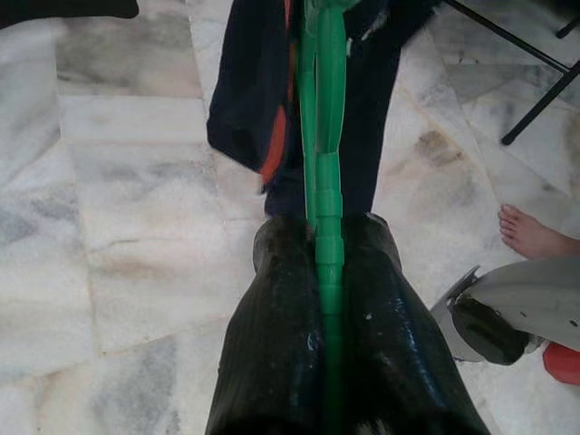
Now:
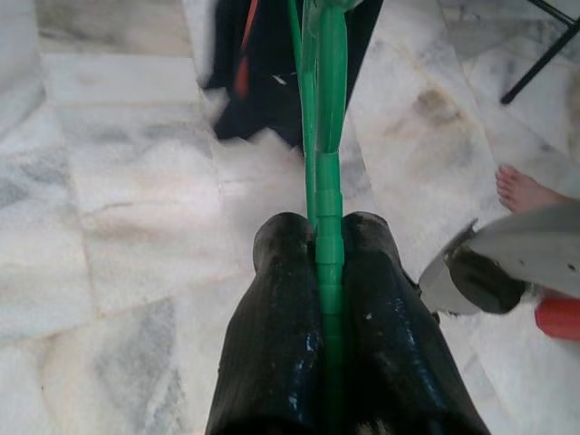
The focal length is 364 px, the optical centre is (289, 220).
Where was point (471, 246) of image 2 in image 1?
[473, 294]
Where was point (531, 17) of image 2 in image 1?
[528, 62]
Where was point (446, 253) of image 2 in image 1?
[449, 298]
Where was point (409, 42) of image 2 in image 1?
[410, 85]
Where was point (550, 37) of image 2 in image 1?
[548, 81]
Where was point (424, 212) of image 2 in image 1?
[427, 251]
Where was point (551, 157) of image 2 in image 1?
[553, 197]
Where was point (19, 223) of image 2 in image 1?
[26, 258]
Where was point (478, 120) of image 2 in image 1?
[479, 161]
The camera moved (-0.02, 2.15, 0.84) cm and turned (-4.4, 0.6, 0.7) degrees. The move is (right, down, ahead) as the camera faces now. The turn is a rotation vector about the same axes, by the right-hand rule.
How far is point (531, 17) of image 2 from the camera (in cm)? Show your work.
Match in image 1: (528, 62)
Lens distortion: small
With the camera's turn undone = (528, 62) rotated by (4.4, -0.6, -0.7) degrees = (529, 26)
Shift in y = 26 - 17 = 9 px, too small to triangulate
Depth by eye ≈ 95.1 cm
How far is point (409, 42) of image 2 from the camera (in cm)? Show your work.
Match in image 1: (410, 85)
Lens distortion: small
With the camera's turn undone = (410, 85) rotated by (4.4, -0.6, -0.7) degrees = (408, 51)
Shift in y = 51 - 42 = 9 px, too small to triangulate
Depth by eye ≈ 88.8 cm
